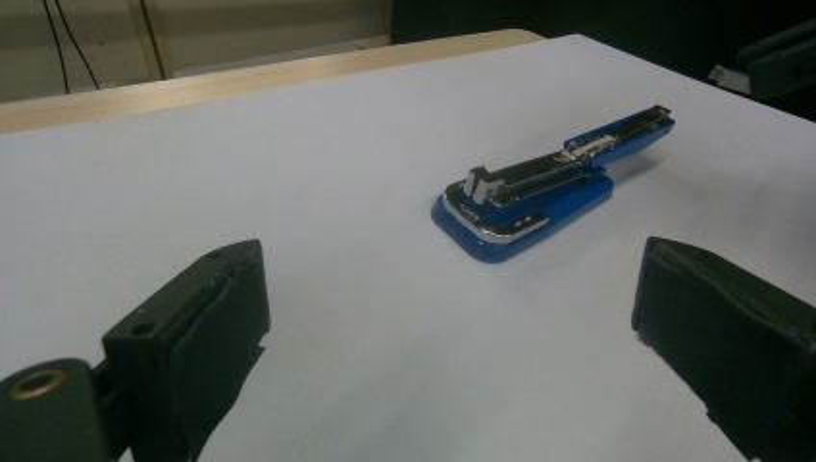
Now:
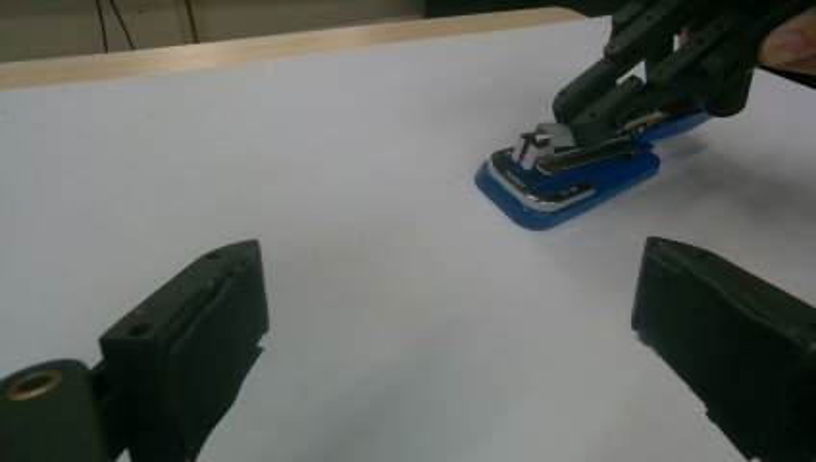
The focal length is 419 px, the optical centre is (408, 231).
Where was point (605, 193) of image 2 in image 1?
[559, 221]
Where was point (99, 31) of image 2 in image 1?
[58, 68]
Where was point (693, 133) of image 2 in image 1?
[645, 153]
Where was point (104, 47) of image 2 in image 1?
[65, 85]
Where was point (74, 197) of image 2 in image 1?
[10, 258]
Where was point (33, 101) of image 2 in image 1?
out of view
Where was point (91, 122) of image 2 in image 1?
[33, 175]
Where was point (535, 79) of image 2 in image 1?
[492, 105]
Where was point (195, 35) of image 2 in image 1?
[160, 67]
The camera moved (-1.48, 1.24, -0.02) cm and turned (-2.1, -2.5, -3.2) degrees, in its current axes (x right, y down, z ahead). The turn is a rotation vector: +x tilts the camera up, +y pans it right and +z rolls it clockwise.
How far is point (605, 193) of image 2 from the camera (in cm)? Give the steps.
In image 1: (559, 221)
Lens distortion: small
Corrected for the turn = (559, 221) rotated by (2.1, 2.5, 3.2) degrees = (581, 214)
Disparity in x = 581 - 605 = -24 px
Pixels from centre = 581 - 408 = 173 px
Depth = (focal length × move right - pixels from centre × move ahead) / disparity = (419 × (-1.48) - 173 × (-0.02)) / (-24) = (-620.12 - (-3.46)) / (-24) = -616.66 / (-24) = 25.7 cm
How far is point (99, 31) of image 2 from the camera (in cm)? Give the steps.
In image 1: (58, 68)
Lens distortion: small
Corrected for the turn = (58, 68) rotated by (2.1, 2.5, 3.2) degrees = (93, 37)
Disparity in x = 93 - 99 = -6 px, too small to triangulate
Estimated depth ≈ 107.9 cm
